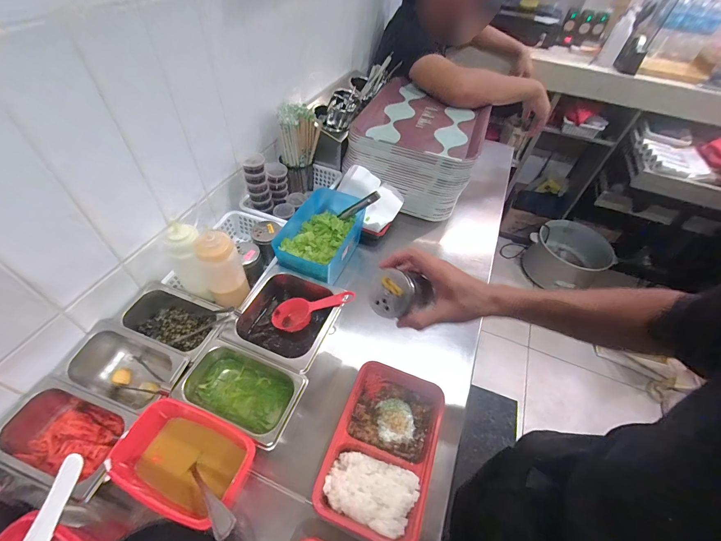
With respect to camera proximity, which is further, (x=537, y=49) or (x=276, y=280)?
(x=537, y=49)

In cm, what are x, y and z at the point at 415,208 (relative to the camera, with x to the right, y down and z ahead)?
(14.0, -15.7, 79.8)

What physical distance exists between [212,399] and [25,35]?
485 millimetres

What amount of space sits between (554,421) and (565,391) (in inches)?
5.27

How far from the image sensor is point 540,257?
5.597 ft

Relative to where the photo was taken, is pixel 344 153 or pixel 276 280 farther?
pixel 344 153

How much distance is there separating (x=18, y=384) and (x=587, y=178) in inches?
94.69

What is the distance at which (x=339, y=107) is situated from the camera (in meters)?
0.770

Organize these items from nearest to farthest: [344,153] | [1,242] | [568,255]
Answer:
[1,242] → [344,153] → [568,255]

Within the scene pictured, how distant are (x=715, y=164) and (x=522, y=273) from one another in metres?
0.834

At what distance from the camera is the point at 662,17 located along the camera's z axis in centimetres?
126.9

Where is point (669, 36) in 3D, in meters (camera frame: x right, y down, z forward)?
(1.245, -0.940, 1.273)

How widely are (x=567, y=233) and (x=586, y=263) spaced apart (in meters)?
0.228

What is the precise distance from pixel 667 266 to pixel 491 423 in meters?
1.407

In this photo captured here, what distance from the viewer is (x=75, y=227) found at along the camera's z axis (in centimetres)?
43.1

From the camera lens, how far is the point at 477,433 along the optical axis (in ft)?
4.022

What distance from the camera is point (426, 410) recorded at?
510 mm

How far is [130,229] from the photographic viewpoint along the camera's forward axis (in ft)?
1.662

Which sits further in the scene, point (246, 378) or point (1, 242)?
point (246, 378)

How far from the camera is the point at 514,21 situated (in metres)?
1.316

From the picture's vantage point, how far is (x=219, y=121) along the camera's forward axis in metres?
0.629

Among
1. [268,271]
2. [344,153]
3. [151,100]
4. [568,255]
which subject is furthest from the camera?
[568,255]

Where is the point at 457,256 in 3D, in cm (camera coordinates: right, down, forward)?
(62.9, -9.0, 205.9)
